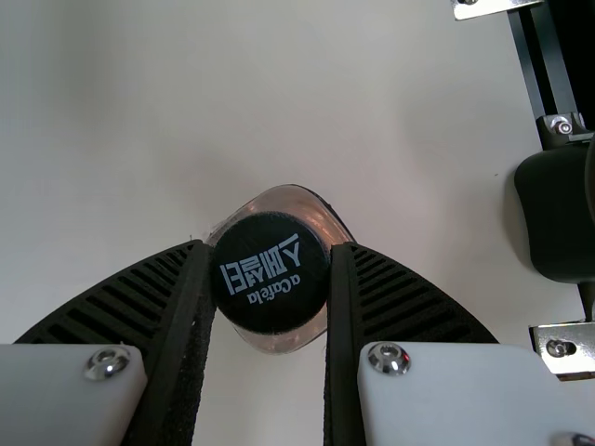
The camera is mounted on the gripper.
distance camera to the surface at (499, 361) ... 66 mm
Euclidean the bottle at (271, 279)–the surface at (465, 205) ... 207 mm
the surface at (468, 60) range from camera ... 282 mm
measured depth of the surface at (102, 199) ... 299 mm
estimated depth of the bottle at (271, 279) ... 116 mm
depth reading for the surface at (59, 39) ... 319 mm
